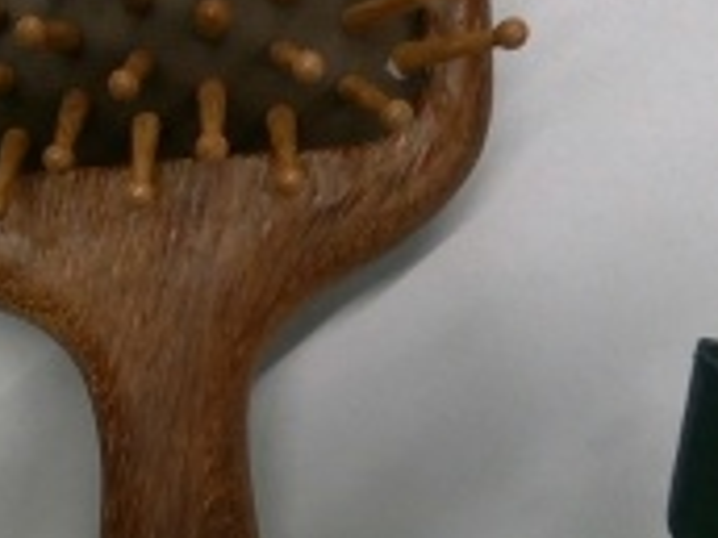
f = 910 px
Q1. Please determine how far apart the point at [177, 314] and the hairbrush at [156, 206] are. Answer in inches.
A1. Roughly 0.6 inches in a straight line.

Q2. how far away is the hairbrush at [156, 206] from the camera in this shot
Answer in inches.
A2. Its depth is about 3.6 inches.

Q3. Report the depth value at the point at [557, 202]. Answer in inches.
A3. It's 5.0 inches away.

Q4. Tell me the distance from the viewpoint to the point at [22, 85]. Answer in inches.
A4. Its depth is about 3.5 inches.

